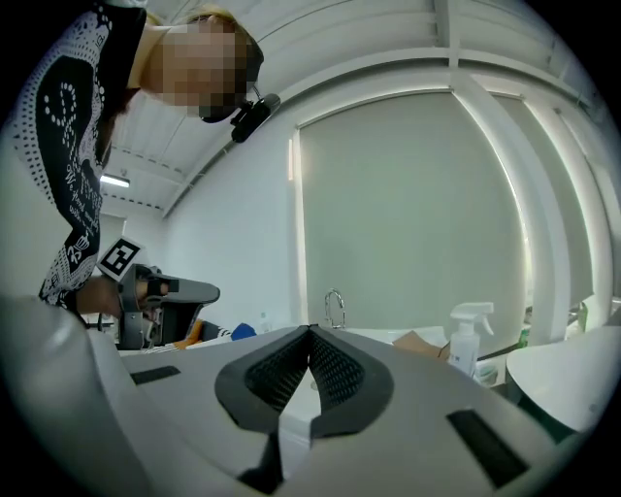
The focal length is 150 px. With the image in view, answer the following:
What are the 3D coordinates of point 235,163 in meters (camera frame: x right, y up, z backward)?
(-0.820, 0.984, -1.328)

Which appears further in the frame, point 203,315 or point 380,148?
point 203,315

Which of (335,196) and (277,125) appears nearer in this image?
(335,196)

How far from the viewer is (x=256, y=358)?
5.8 cm

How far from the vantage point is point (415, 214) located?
714mm

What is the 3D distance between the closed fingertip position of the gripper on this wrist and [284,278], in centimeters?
77.4

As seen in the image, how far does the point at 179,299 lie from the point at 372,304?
846mm

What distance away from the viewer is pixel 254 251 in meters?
1.00

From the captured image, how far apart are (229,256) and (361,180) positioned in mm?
1180

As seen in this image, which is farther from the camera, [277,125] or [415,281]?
[277,125]

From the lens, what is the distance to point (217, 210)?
4.403 ft

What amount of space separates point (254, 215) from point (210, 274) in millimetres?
794

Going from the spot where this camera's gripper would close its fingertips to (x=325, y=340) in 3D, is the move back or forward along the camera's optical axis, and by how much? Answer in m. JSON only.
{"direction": "back", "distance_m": 0.025}

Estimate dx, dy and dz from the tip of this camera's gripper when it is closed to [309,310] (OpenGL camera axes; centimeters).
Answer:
(-0.4, -32.6, -83.4)

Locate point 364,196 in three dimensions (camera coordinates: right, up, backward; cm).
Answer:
(34.1, 36.4, -85.6)

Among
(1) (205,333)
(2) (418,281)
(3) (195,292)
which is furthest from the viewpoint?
(1) (205,333)

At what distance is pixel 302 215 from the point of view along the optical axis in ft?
3.43

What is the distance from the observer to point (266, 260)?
0.94 m

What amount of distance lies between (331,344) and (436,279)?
2.864 feet

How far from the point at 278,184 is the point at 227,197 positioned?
677 mm

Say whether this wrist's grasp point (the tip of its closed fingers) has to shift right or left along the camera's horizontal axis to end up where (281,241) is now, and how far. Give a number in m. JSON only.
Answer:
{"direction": "left", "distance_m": 0.175}

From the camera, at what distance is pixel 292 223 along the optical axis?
0.96 m

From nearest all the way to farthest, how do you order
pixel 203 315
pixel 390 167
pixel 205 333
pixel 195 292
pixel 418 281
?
pixel 195 292, pixel 418 281, pixel 390 167, pixel 205 333, pixel 203 315

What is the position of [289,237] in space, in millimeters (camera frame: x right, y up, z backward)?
(-133, 105, -909)

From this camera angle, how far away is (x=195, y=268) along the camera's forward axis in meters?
1.46

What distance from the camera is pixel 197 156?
1591 mm

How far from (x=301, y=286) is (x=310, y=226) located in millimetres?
420
